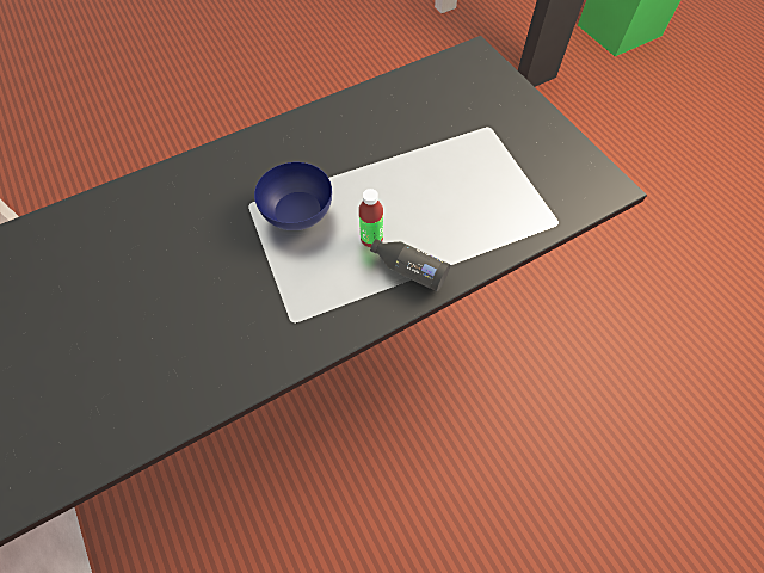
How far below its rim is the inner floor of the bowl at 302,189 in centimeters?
approx. 6.6 cm
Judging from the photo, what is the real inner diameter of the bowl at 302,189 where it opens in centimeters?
approx. 16.8 cm
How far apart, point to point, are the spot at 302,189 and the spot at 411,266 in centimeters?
approx. 34.7 cm
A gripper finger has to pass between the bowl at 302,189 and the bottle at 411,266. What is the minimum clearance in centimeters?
approx. 12.7 cm
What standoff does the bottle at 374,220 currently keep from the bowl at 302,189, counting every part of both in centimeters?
approx. 7.7 cm
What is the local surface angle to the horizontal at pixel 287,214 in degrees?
approx. 0°
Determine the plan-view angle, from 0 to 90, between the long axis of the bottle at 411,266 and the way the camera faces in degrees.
approx. 61°
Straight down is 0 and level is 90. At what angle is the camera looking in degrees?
approx. 29°
